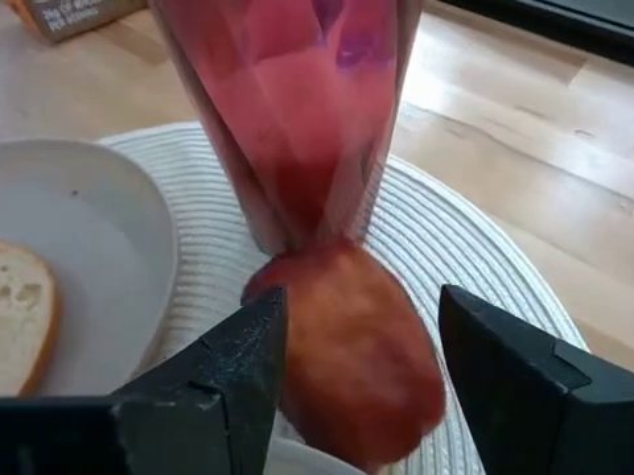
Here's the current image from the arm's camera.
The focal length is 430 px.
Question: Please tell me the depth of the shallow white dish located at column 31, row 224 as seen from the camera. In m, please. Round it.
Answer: Estimated at 0.22 m.

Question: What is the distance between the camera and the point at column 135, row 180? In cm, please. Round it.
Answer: The point at column 135, row 180 sits about 22 cm away.

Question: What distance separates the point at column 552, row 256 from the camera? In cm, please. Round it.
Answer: 20 cm or so.

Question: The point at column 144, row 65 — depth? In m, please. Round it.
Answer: Around 0.31 m.

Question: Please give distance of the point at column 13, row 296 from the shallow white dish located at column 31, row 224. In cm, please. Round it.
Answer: 6 cm

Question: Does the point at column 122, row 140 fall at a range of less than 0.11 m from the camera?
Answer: no

